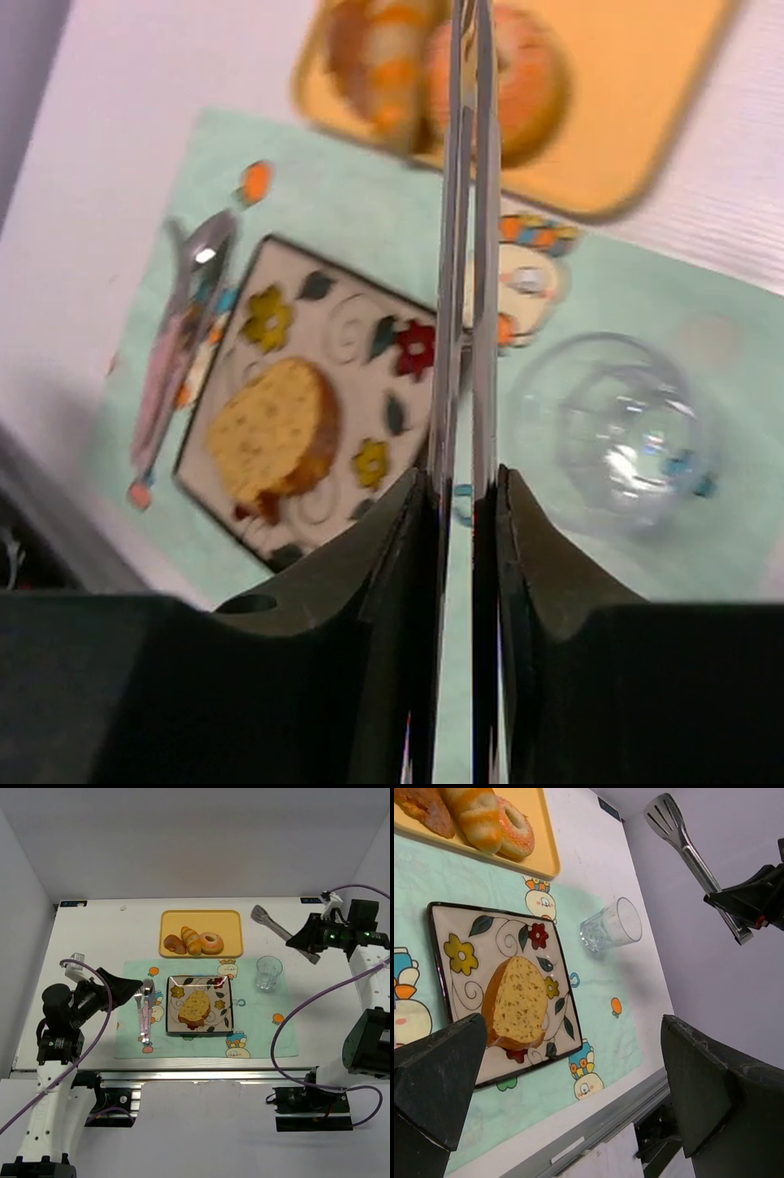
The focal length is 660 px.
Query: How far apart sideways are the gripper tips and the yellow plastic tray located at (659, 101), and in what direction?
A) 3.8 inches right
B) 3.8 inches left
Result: A) 3.8 inches right
